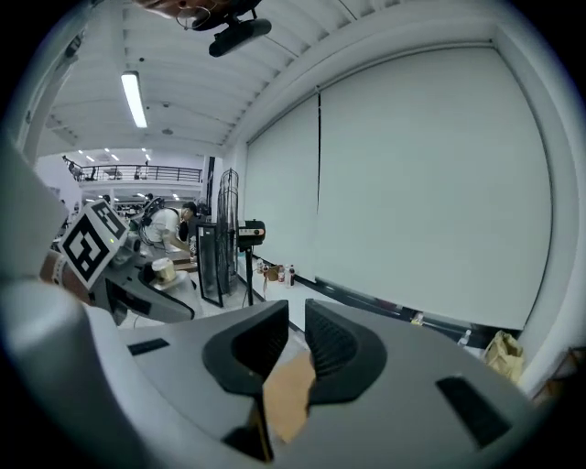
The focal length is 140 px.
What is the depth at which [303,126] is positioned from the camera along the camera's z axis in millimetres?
1313

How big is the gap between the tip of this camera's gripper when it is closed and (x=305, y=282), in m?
1.518

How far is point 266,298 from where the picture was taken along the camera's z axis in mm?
1603

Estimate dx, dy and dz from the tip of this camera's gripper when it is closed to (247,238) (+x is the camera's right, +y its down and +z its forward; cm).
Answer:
(-28.9, -2.0, 73.3)

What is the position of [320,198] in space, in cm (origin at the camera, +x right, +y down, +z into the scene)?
(22.6, -31.7, 122.6)

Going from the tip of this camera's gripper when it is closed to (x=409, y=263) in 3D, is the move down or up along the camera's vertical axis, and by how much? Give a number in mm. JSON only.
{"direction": "down", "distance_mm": 136}

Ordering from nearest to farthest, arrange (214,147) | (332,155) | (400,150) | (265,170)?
(400,150), (332,155), (265,170), (214,147)

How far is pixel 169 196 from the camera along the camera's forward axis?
556.5cm

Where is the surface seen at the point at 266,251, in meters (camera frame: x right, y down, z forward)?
(-0.401, 0.259, 1.943)

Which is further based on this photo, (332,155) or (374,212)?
(332,155)

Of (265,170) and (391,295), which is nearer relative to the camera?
(391,295)

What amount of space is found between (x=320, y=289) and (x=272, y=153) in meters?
1.841

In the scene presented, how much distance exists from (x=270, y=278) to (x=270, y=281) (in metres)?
0.047

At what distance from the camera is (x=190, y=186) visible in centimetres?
601.8

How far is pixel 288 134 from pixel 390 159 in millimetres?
1256

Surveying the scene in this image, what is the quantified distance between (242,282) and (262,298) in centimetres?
73.2

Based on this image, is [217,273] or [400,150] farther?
[217,273]

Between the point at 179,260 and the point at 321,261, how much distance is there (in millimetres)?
2908

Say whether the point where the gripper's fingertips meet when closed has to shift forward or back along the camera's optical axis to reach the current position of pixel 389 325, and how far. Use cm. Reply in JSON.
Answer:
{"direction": "back", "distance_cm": 4.5}

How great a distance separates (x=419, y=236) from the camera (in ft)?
2.216

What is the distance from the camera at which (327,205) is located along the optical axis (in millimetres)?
1176

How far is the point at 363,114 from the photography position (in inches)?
33.08

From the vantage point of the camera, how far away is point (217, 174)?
3358 millimetres

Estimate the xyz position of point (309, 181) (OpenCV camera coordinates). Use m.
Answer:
(0.144, -0.502, 1.301)

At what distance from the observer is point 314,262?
1318mm

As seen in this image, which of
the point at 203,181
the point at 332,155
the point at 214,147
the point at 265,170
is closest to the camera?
the point at 332,155

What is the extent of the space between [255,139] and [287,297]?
2502 millimetres
